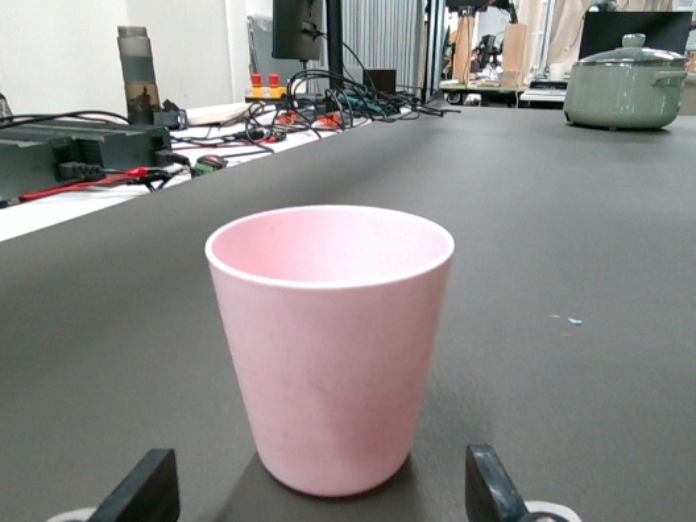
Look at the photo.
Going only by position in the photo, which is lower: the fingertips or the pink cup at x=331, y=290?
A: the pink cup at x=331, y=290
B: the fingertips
B
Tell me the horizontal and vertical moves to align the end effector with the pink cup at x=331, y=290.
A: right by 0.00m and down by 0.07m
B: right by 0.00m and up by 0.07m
B
